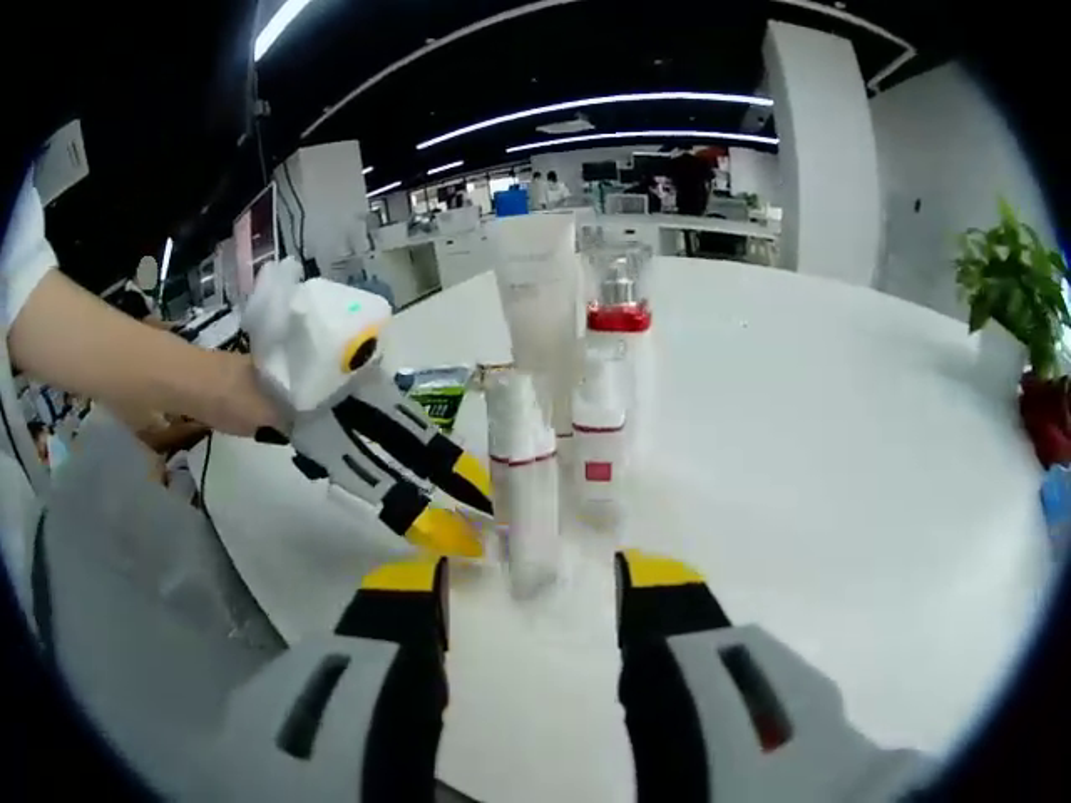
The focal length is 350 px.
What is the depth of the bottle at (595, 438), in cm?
18.2
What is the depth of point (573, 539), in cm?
21.2
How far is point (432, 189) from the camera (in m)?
4.902
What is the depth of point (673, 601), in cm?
7.5
